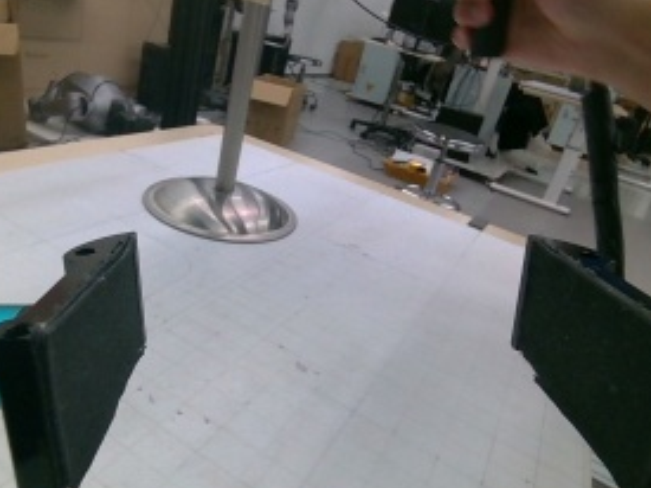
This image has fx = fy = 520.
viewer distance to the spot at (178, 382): 27.1 cm
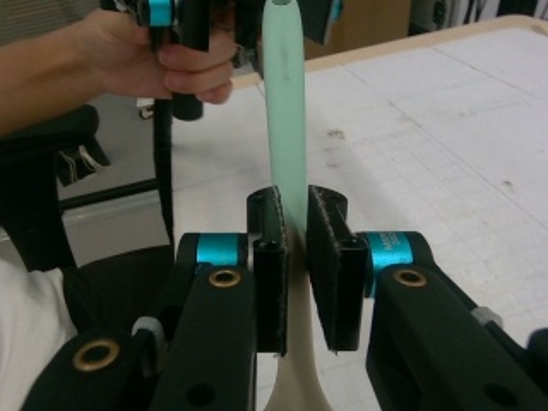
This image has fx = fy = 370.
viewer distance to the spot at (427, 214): 27.7 cm
